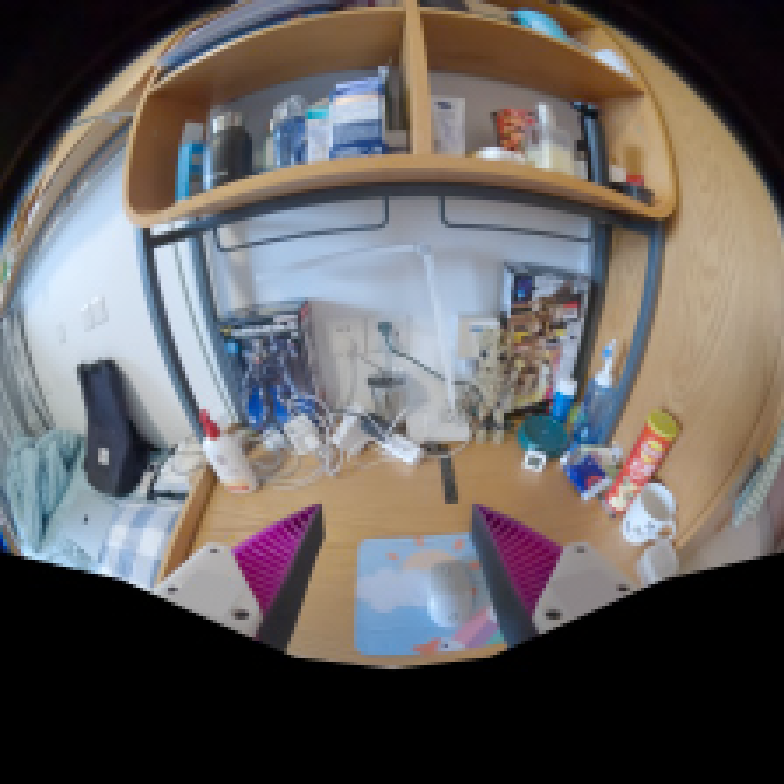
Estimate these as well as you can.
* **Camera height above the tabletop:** 472 mm.
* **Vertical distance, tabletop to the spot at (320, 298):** 301 mm.
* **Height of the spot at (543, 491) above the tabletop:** 0 mm.
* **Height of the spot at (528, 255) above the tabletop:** 383 mm.
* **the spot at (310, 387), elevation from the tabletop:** 126 mm.
